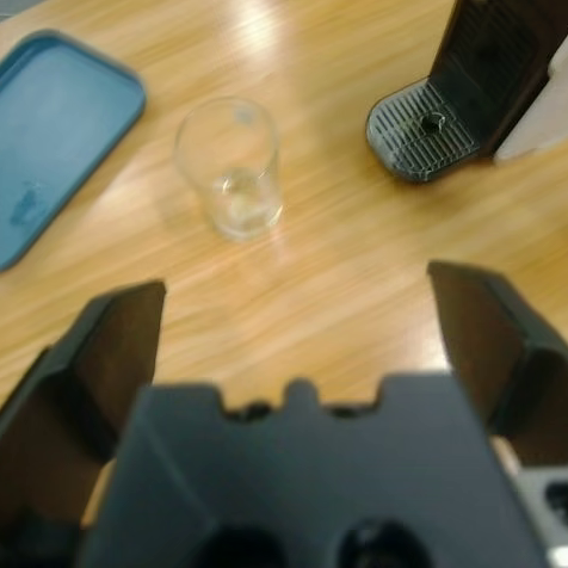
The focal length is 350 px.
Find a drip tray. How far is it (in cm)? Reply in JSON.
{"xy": [417, 135], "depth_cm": 30.0}
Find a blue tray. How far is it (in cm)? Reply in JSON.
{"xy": [28, 137], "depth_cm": 34.5}
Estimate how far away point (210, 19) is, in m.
0.370
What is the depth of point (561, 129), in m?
0.300
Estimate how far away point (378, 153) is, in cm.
30.4
